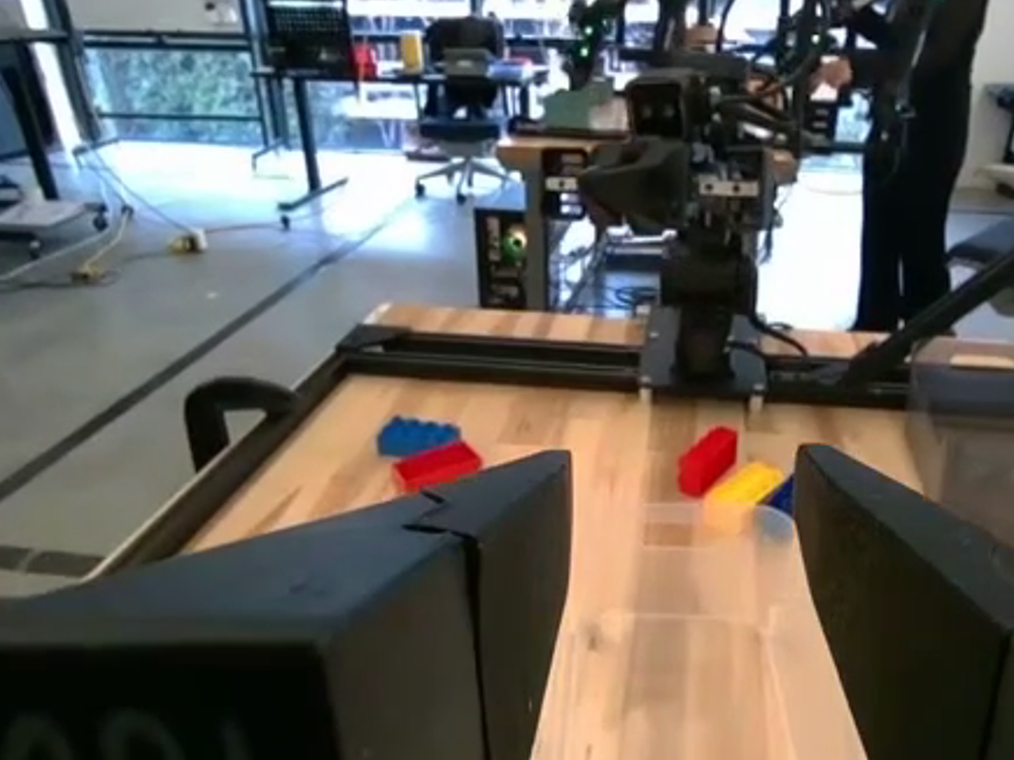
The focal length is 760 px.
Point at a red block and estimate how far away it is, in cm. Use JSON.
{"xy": [707, 460], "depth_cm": 61.4}
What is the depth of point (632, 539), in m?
0.559
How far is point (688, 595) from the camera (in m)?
0.507
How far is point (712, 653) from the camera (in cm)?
46.1
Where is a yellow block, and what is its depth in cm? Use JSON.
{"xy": [749, 486], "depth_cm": 59.5}
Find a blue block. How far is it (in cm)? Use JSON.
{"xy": [411, 437], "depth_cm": 64.8}
